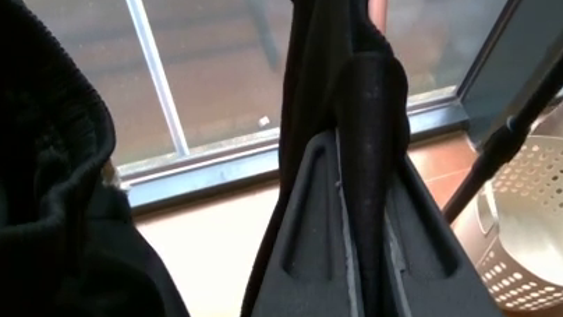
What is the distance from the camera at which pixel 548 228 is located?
116.3 cm

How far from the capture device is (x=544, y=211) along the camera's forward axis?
1.165 meters

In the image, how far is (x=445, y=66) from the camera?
1278 mm

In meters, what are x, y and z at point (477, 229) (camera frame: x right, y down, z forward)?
(0.439, 0.159, 0.976)

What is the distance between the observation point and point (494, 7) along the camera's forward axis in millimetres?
1117

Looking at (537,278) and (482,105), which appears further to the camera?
(482,105)

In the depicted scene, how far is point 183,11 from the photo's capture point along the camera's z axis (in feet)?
3.110

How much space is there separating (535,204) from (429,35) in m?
0.541

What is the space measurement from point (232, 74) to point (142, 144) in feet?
1.119

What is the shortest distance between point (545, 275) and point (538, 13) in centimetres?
65.3

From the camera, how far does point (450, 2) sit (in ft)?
3.522

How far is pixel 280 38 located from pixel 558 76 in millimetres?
795

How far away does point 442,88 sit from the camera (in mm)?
1368

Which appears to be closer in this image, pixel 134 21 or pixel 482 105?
pixel 134 21

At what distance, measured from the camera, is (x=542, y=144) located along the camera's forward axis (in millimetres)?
1056

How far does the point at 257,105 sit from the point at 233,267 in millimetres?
434

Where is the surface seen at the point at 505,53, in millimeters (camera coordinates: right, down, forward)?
(584, -274, 1133)

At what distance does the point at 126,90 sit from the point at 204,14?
27.7 cm

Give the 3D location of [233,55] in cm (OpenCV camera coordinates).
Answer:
(-11.2, -24.3, 107.6)

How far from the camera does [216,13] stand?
0.968 m

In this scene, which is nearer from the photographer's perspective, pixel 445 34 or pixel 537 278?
pixel 537 278
